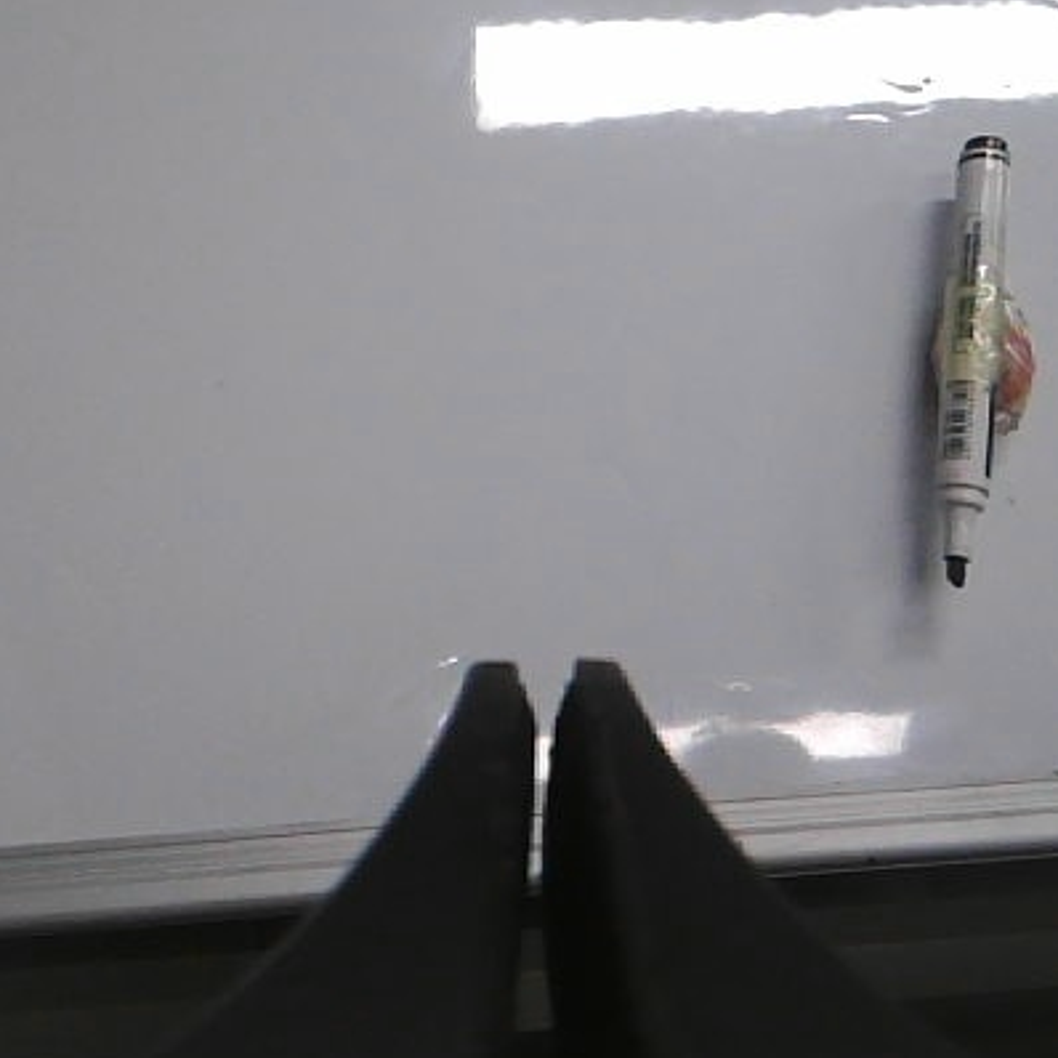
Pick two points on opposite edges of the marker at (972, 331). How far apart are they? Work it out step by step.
True size: about 13.3 cm
Endpoints: (947, 577), (992, 135)
Size in pixels = sqrt((992 - 947)^2 + (577 - 135)^2) = 444 px
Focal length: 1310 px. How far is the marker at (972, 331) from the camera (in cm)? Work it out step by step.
Depth = focal length * true size / size in pixels = 1310 * 13.3 / 444 = 39.2 cm
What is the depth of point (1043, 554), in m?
0.372
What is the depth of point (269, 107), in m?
0.399
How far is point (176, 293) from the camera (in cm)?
37.6
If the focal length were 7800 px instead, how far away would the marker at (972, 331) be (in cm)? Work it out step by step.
Depth = focal length * true size / size in pixels = 7800 * 13.3 / 444 = 233.6 cm
